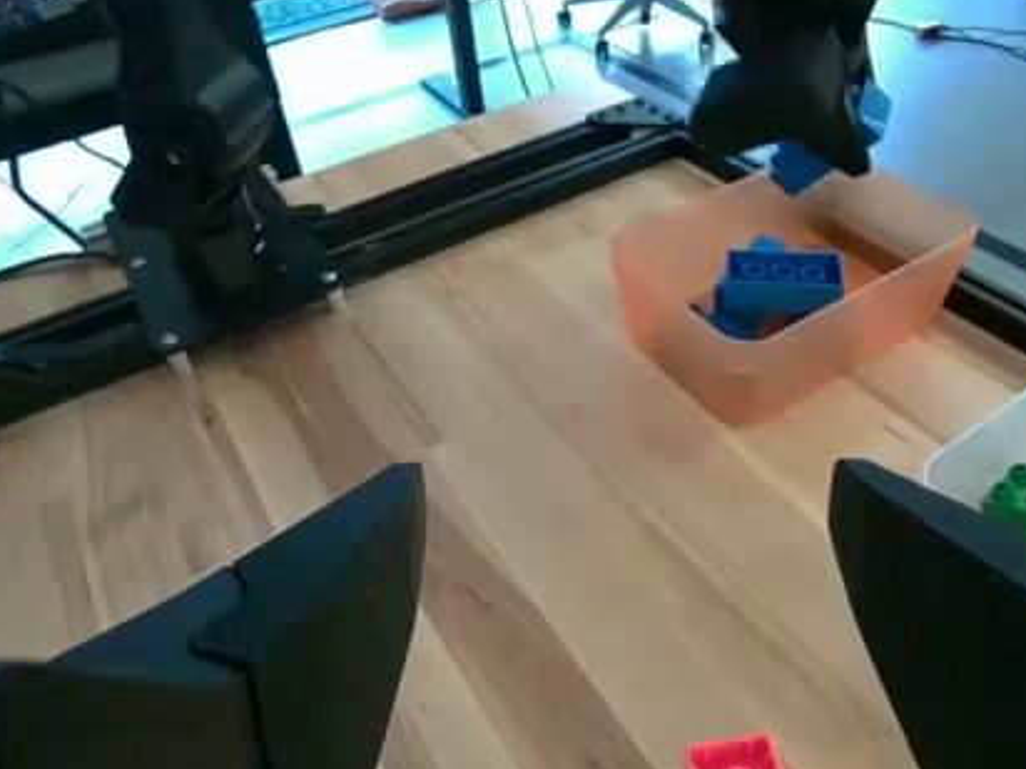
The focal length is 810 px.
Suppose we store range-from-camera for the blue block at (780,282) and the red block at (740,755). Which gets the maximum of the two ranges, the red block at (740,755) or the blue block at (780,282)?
the blue block
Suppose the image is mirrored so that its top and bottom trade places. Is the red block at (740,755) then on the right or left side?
right
